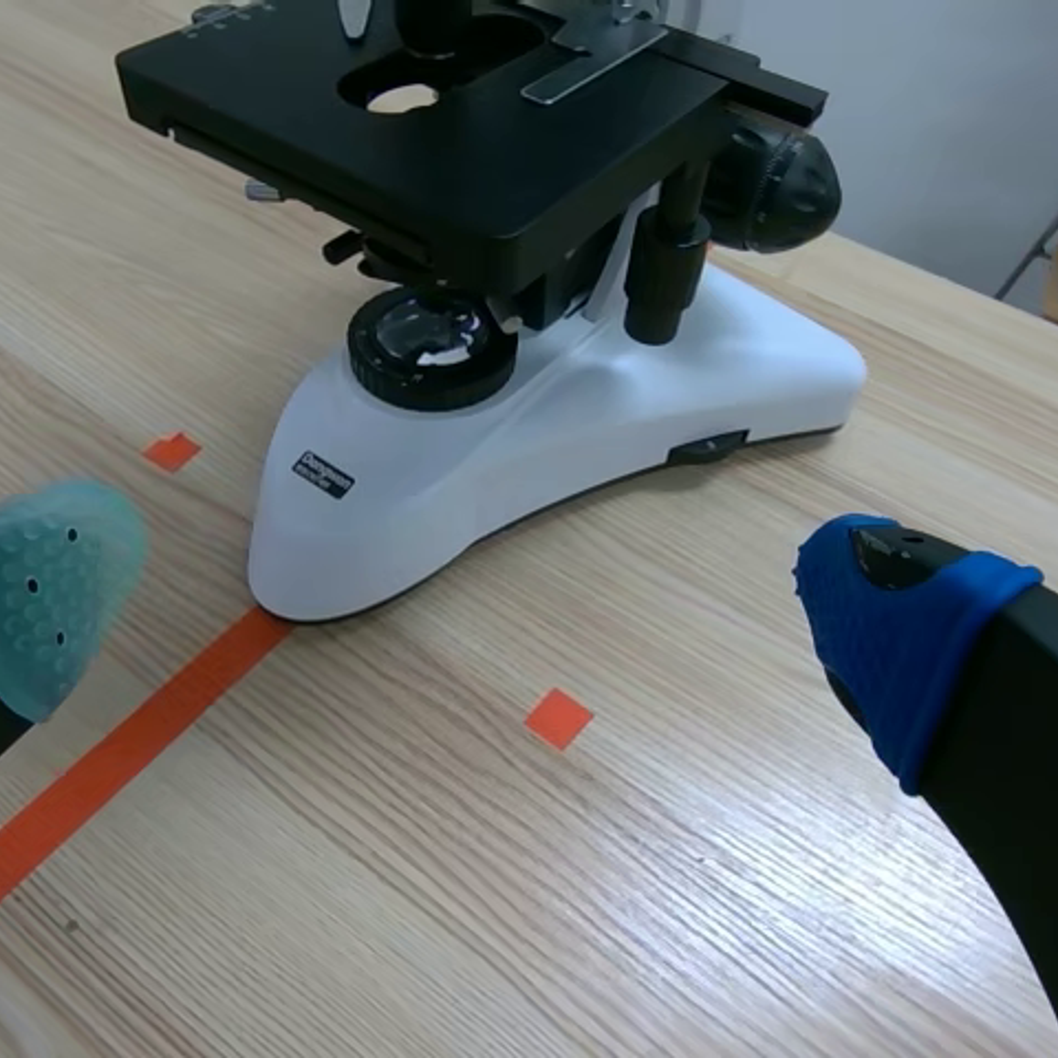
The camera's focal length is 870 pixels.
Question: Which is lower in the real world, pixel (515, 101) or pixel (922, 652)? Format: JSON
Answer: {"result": "pixel (515, 101)"}

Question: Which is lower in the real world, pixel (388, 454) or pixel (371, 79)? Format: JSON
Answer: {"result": "pixel (388, 454)"}

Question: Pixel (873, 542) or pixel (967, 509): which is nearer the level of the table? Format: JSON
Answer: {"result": "pixel (967, 509)"}

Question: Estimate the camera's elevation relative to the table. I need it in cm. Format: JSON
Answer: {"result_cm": 30.1}

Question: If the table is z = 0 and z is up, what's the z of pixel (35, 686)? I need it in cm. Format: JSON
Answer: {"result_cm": 20.9}

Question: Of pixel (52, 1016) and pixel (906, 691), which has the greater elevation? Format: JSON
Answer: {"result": "pixel (906, 691)"}

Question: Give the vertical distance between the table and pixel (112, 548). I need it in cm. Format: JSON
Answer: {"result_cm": 21.2}

